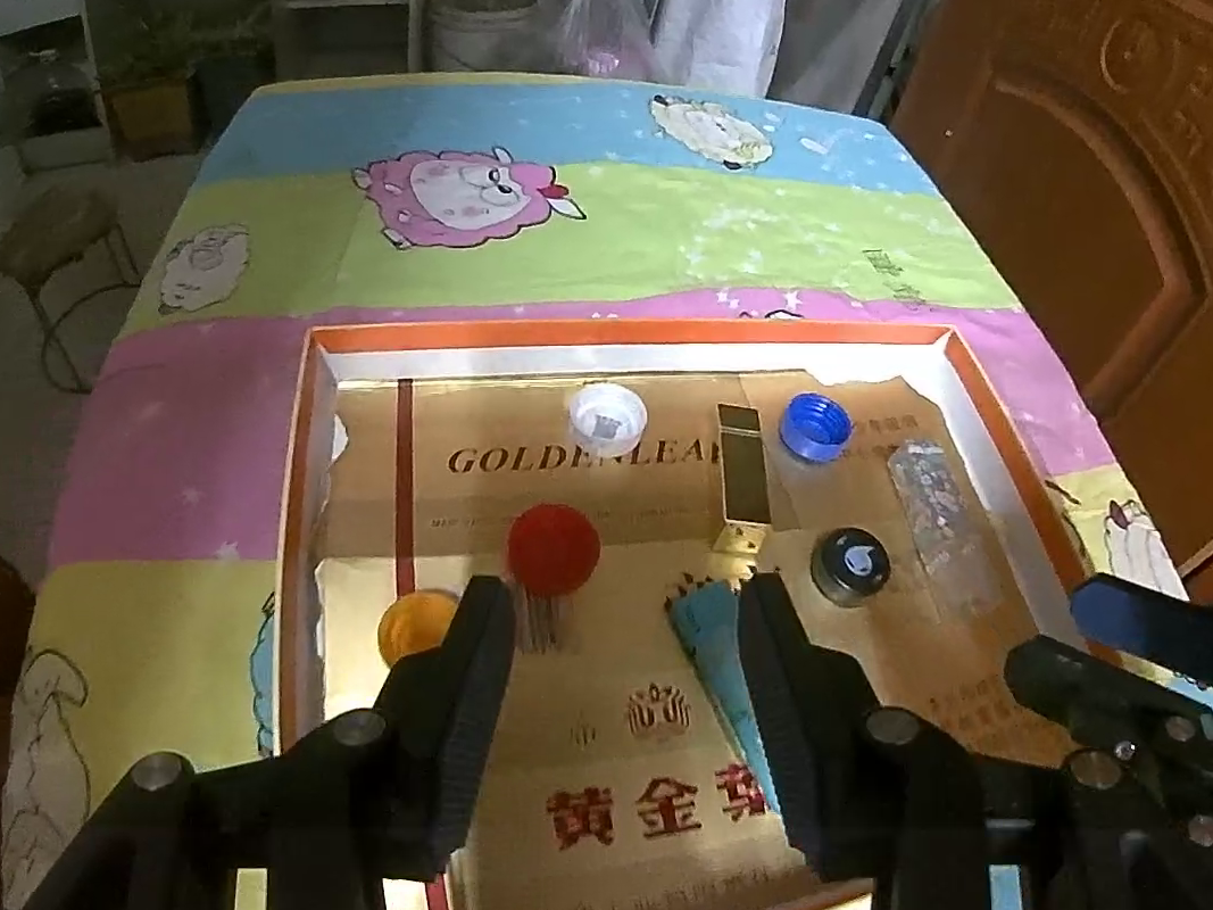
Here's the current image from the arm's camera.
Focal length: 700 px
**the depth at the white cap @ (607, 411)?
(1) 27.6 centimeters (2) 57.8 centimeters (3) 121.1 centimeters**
(1)

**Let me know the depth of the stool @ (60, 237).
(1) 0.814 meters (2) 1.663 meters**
(1)

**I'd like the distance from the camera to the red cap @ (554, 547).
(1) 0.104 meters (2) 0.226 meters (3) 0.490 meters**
(2)

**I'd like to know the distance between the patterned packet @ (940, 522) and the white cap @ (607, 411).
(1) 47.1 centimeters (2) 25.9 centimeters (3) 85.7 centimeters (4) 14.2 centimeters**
(4)

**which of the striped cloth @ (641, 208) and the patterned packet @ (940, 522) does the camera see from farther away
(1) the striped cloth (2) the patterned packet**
(1)

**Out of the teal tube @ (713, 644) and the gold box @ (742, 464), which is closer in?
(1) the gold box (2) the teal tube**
(2)

